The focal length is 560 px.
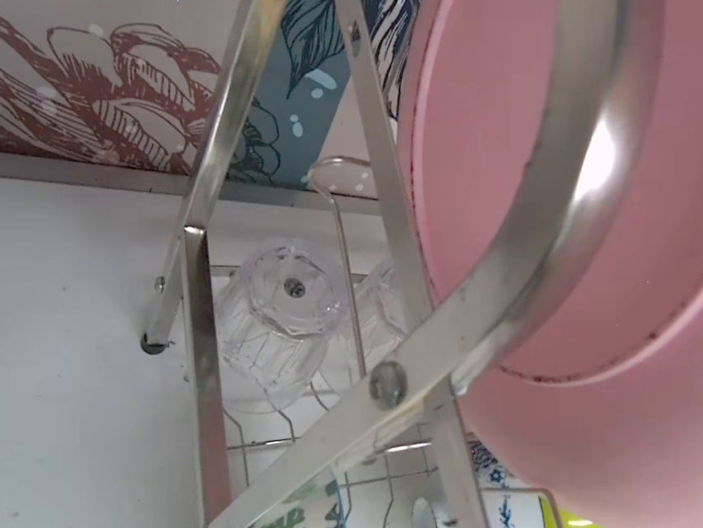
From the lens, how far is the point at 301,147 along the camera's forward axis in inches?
22.43

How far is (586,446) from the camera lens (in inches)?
4.55

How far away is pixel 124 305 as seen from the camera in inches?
17.99

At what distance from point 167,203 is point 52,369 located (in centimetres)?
15.5

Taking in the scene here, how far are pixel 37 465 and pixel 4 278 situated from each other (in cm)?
12.2

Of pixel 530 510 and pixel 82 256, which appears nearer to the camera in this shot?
pixel 530 510

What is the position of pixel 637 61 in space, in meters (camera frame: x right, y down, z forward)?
(0.043, -0.028, 0.078)

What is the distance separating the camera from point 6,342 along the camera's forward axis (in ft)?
1.362

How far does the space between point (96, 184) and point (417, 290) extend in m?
0.438

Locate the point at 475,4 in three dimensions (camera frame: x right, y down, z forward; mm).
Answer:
(36, -66, 157)

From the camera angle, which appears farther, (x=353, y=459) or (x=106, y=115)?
(x=106, y=115)

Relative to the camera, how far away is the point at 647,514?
0.108 m

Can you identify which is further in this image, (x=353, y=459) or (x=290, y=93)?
(x=290, y=93)

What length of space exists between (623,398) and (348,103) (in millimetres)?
467

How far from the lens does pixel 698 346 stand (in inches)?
3.64

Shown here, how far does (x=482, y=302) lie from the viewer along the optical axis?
0.100 metres

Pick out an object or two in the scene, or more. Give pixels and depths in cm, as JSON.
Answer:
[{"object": "curved handle", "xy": [584, 163], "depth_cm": 8.1}]

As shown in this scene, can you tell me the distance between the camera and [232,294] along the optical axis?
35.5 cm
